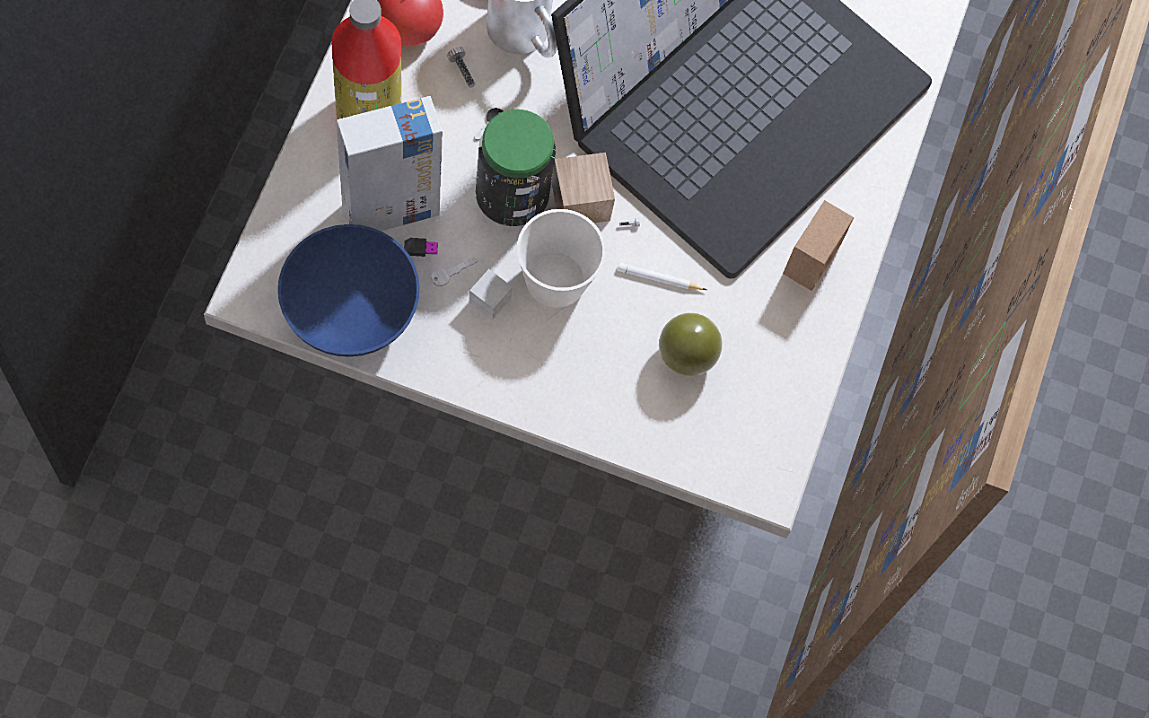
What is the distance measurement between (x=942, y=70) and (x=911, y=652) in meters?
1.001

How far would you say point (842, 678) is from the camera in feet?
9.569

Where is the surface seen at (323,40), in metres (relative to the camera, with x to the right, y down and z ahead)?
(-0.386, -0.490, 3.209)

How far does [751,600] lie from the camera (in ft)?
9.666

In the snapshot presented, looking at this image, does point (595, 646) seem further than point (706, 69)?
Yes

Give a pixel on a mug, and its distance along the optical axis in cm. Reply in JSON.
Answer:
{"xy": [521, 26], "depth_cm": 216.4}

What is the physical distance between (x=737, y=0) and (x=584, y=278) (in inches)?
14.54

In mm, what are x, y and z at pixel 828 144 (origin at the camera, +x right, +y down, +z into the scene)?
(268, -226, 2196)

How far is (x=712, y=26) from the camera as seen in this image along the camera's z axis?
2235 mm

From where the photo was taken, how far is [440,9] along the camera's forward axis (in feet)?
7.141

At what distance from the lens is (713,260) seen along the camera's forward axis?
7.019 feet

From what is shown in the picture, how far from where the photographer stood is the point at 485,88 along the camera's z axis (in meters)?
2.202

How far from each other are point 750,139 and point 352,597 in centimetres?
103.6

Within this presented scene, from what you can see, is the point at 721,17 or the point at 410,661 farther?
the point at 410,661

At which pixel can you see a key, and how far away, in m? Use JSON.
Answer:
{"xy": [447, 274], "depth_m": 2.120}

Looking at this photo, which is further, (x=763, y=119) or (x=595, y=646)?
(x=595, y=646)

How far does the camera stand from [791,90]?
87.16 inches

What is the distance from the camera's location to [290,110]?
316.3cm

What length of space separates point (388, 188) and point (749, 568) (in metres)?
1.117
